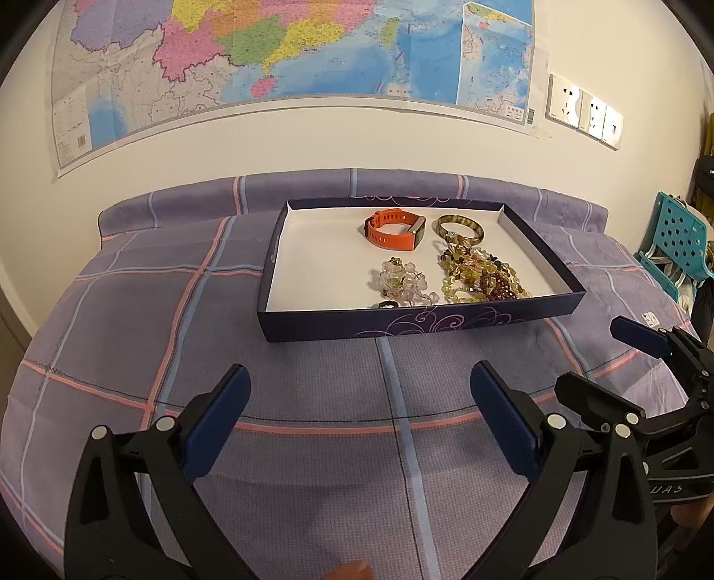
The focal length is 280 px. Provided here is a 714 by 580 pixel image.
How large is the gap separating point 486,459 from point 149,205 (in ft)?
1.72

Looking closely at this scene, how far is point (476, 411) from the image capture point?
0.508 feet

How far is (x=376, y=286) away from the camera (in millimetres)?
242

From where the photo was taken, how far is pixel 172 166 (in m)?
0.33

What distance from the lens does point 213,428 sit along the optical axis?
0.07 metres

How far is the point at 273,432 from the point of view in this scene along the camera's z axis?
140 mm

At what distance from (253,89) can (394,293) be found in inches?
13.05

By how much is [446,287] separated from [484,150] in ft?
0.93

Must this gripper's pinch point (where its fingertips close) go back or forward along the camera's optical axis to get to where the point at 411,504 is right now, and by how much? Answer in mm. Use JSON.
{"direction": "back", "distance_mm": 20}

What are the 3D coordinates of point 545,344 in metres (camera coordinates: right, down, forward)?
(0.160, 0.049, 0.195)

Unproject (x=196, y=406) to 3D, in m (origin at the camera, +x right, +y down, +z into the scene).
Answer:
(-0.053, 0.039, 0.072)

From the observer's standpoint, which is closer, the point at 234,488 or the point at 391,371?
the point at 234,488

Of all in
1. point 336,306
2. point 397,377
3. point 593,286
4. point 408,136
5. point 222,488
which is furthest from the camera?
point 408,136

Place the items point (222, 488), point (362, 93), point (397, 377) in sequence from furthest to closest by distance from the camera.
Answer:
point (362, 93), point (397, 377), point (222, 488)

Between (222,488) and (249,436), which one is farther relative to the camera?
(249,436)

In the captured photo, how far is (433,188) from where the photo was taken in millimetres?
379

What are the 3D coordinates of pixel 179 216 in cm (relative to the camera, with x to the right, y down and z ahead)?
(-28.1, -11.1, 35.2)

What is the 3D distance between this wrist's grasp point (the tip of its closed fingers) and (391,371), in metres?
0.06

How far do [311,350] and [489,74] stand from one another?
1.441 feet

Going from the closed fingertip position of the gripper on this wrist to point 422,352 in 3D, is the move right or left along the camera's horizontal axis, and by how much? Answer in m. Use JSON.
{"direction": "right", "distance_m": 0.046}

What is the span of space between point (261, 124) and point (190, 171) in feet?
0.45

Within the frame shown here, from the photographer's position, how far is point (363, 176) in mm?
368

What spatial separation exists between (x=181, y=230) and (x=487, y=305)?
367 millimetres

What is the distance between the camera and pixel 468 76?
288 mm

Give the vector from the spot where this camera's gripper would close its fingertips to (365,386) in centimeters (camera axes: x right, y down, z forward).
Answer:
(0.4, 2.9, 4.0)

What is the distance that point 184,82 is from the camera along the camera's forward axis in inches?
9.83

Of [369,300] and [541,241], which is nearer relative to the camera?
[369,300]
